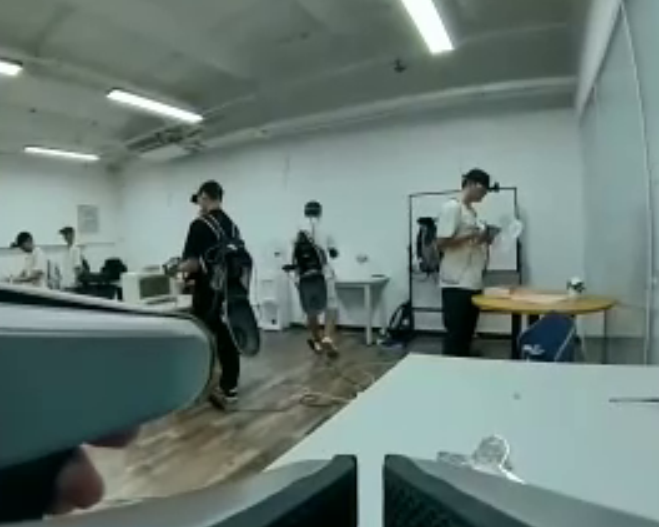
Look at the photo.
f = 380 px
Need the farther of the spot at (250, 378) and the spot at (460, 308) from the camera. spot at (250, 378)
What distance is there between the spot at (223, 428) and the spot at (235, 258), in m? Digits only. 1.26
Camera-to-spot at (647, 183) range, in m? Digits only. 1.45
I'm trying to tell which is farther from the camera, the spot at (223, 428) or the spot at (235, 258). spot at (235, 258)
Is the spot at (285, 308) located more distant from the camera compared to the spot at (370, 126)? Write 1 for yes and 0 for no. 1
